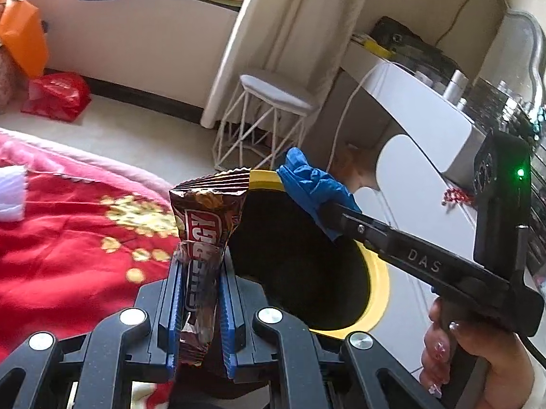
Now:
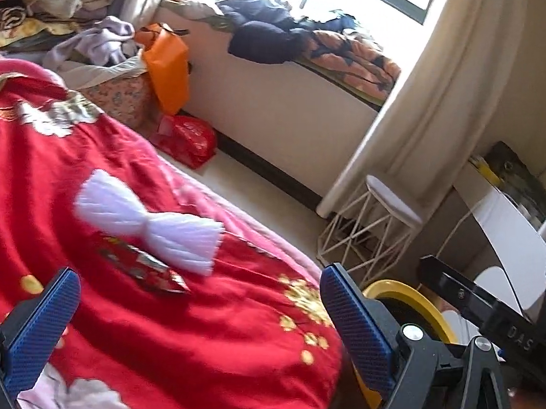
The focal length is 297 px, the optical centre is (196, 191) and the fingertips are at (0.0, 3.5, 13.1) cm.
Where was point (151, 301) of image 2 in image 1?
out of view
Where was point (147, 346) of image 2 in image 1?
out of view
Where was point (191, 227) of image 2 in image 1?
out of view
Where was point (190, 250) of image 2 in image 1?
out of view
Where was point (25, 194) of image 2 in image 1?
out of view
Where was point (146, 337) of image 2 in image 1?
out of view
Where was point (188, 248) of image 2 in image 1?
out of view
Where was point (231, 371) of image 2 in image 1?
[43, 306]
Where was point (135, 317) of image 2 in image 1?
out of view
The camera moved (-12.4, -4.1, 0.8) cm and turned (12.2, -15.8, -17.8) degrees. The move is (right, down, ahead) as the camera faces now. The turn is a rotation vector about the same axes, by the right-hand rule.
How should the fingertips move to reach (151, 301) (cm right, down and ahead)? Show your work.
In image 1: out of view, so can't triangulate
Estimated depth ~ 24.2 cm
Right of the camera ~ -3.9 cm
Down from the camera ~ 9.6 cm
From the fingertips = (right, down, depth) - fingertips = (-3.9, 9.6, 24.2) - (0.0, 3.5, 13.1) = (-3.9, 6.1, 11.1) cm
Is that point where the fingertips would close? no
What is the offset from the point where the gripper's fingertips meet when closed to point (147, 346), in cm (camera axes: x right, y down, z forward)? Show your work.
In image 1: out of view, so can't triangulate
Estimated depth ~ 20.1 cm
Right of the camera ~ -3.7 cm
Down from the camera ~ 11.8 cm
From the fingertips = (right, down, depth) - fingertips = (-3.7, 11.8, 20.1) - (0.0, 3.5, 13.1) = (-3.7, 8.3, 7.0) cm
Is that point where the fingertips would close? no
